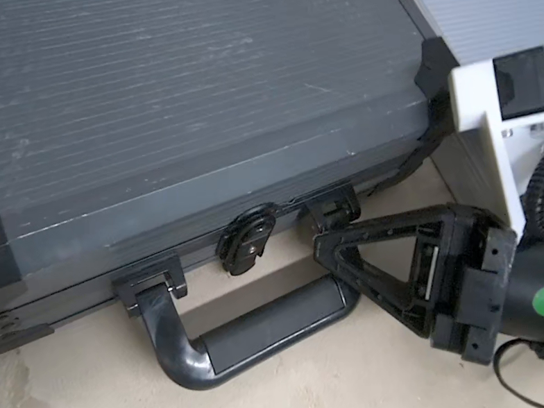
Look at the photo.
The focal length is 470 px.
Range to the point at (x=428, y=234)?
approx. 0.248 metres
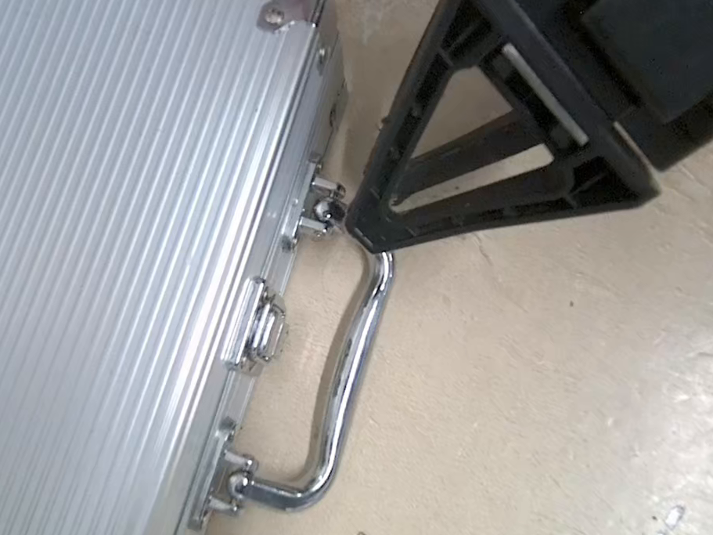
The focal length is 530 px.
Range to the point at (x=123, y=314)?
approx. 0.150 metres
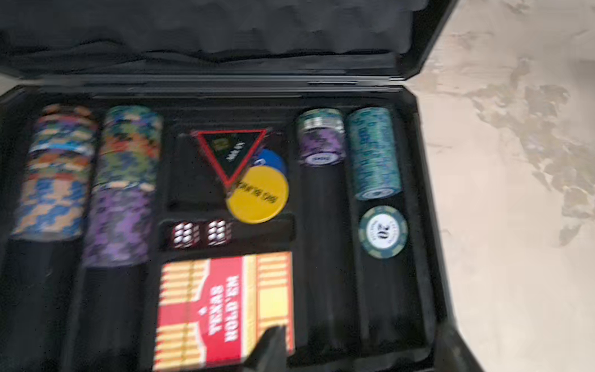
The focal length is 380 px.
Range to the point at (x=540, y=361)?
approx. 0.317 metres
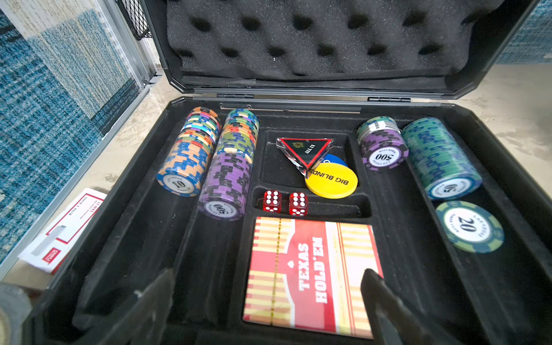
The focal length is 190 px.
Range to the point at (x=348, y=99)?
approx. 0.201 metres
